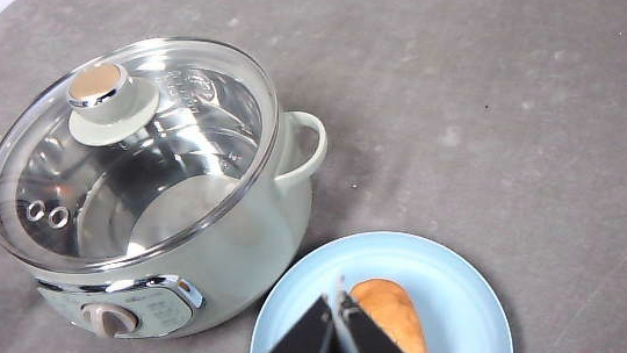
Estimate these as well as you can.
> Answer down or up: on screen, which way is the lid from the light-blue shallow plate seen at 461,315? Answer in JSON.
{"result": "up"}
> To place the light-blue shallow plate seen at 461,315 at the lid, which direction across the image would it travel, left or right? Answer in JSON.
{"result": "left"}
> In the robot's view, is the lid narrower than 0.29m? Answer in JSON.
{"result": true}
